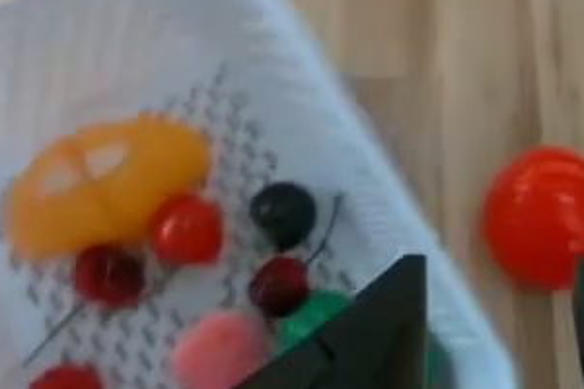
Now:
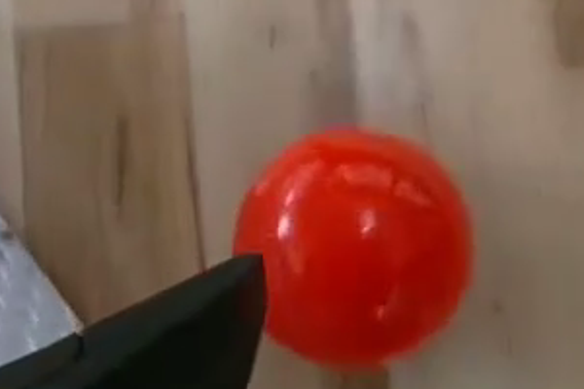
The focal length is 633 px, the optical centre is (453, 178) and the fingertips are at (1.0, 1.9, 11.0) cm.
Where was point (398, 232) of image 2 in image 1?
out of view
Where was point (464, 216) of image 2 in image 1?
out of view
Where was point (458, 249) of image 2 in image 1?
out of view
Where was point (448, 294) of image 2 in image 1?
out of view
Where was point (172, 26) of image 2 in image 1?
[432, 83]
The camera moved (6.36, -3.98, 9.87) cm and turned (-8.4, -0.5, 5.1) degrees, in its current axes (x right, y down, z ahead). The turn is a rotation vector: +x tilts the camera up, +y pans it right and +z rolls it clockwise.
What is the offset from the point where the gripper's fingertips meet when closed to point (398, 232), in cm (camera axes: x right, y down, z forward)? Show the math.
Match in image 1: out of view, so can't triangulate
Depth ≈ 13.4 cm
Right of the camera = (x - centre x) * depth / focal length = (398 - 453) * 13.4 / 633 = -1.2 cm
Down from the camera = (y - centre y) * depth / focal length = (232 - 178) * 13.4 / 633 = 1.1 cm
Offset = (right, down, depth) - fingertips = (-1.2, 1.1, 13.4) - (1.0, 1.9, 11.0) = (-2.2, -0.8, 2.4) cm
Is that point where the fingertips would close? no
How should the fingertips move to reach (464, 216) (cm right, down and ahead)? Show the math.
Match in image 1: out of view, so can't triangulate
Depth ≈ 14.4 cm
Right of the camera = (x - centre x) * depth / focal length = (464 - 453) * 14.4 / 633 = 0.3 cm
Down from the camera = (y - centre y) * depth / focal length = (216 - 178) * 14.4 / 633 = 0.9 cm
Offset = (right, down, depth) - fingertips = (0.3, 0.9, 14.4) - (1.0, 1.9, 11.0) = (-0.7, -1.0, 3.4) cm
Is that point where the fingertips would close? no
